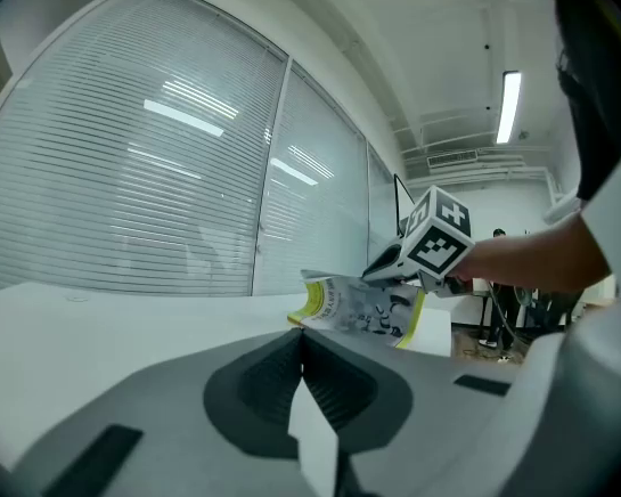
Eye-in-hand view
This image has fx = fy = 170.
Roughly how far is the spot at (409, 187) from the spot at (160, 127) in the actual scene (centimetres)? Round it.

The distance is about 349 cm.

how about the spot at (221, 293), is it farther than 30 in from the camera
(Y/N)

N

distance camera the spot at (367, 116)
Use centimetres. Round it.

About 167 cm.

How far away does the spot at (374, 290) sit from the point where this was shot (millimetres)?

The camera is 315 mm from the spot at (374, 290).

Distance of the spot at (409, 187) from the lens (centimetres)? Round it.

286 cm, roughly.

